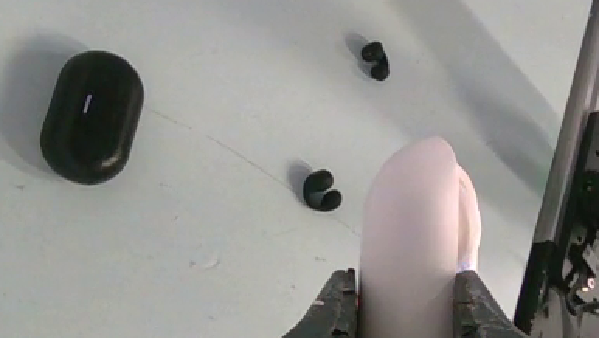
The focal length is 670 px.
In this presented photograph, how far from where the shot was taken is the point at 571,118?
620 millimetres

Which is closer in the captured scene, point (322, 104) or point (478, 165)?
point (322, 104)

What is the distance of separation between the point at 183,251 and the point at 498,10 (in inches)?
14.71

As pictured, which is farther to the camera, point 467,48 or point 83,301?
point 467,48

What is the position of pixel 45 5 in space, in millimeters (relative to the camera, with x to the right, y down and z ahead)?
(-121, -80, 357)

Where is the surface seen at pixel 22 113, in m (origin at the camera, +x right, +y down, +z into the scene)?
(-0.126, -0.025, 0.339)

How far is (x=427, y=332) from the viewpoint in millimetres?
128

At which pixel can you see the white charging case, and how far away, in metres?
(413, 248), 0.133 metres

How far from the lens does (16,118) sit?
1.106 ft

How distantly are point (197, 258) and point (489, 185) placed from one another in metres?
0.261

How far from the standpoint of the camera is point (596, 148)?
2.003 ft

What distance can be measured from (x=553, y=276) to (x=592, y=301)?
55 millimetres

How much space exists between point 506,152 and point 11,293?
15.15 inches

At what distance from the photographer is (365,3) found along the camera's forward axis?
19.17 inches

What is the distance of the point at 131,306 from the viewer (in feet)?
1.134

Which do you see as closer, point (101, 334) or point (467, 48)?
point (101, 334)

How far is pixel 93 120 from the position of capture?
13.13 inches

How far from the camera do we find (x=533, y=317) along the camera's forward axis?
0.517 metres
